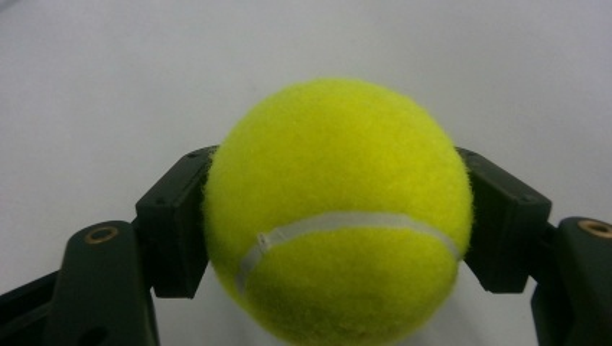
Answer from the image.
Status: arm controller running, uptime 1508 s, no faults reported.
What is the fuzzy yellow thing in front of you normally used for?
It is normally hit back and forth with rackets in a game of tennis.
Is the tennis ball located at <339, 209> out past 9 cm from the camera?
no
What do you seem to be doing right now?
I seem to be gripping a tennis ball between my two fingers.
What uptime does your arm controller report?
The arm controller reports an uptime of 1508 s.
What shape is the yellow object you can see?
It is round, like a sphere.
